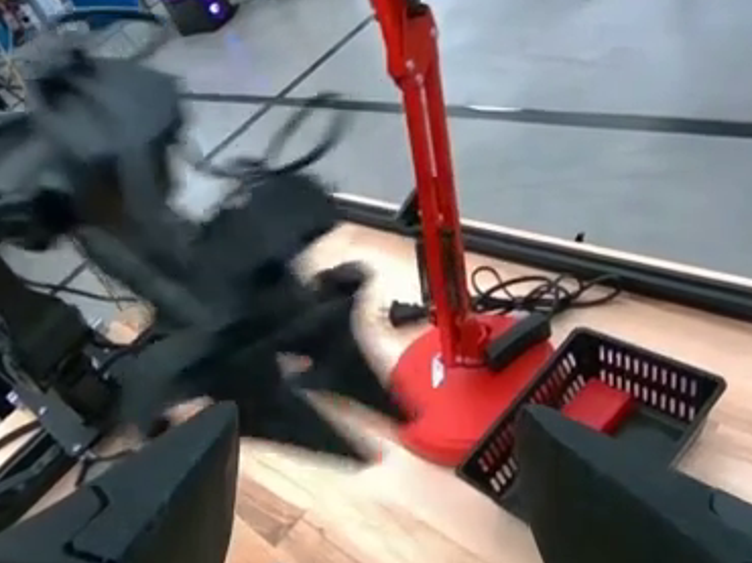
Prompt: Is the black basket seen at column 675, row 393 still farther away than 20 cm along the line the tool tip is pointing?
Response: yes

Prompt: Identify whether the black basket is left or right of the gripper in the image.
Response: right

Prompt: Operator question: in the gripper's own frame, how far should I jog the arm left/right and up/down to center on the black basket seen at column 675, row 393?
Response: right by 24.2 cm, then down by 15.8 cm

